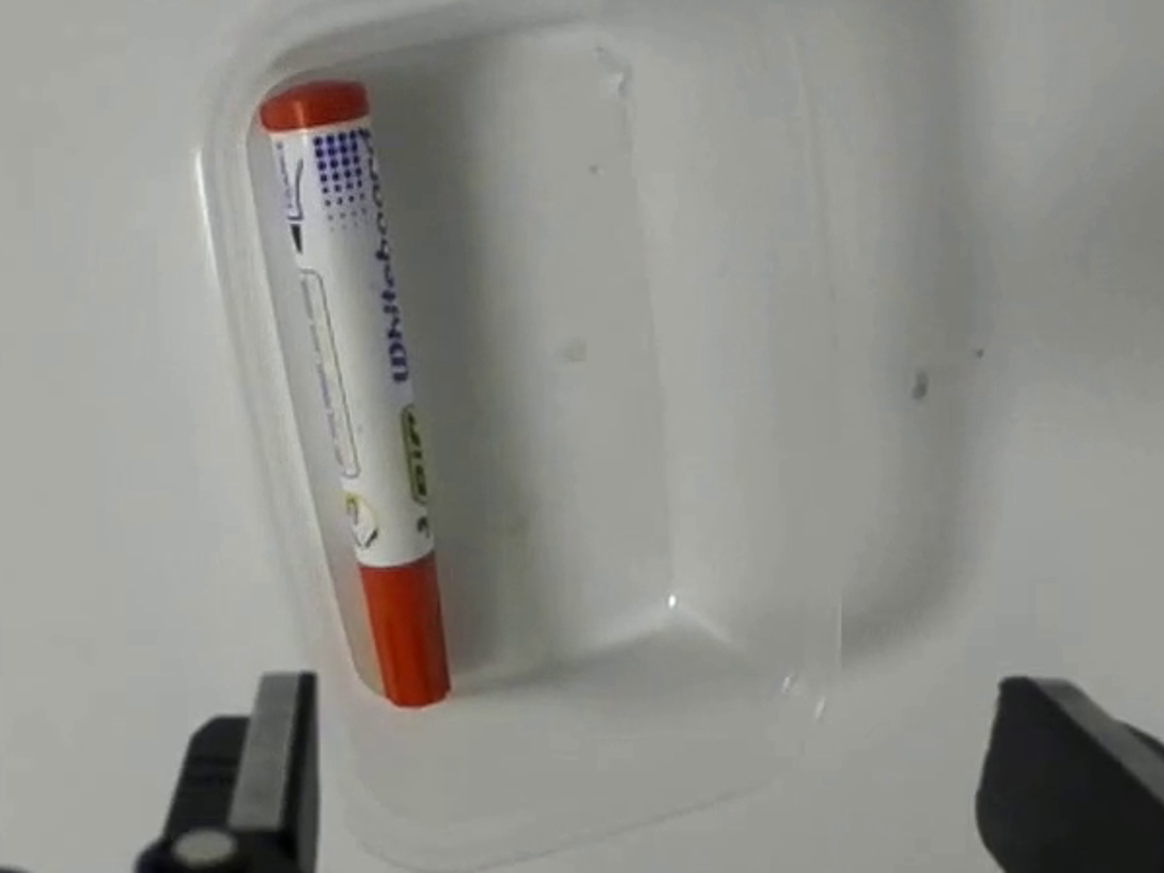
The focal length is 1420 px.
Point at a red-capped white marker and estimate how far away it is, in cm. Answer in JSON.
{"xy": [315, 117], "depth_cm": 26.8}
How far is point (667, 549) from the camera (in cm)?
33.4
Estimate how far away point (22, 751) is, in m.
0.313
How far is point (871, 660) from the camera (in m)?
0.360
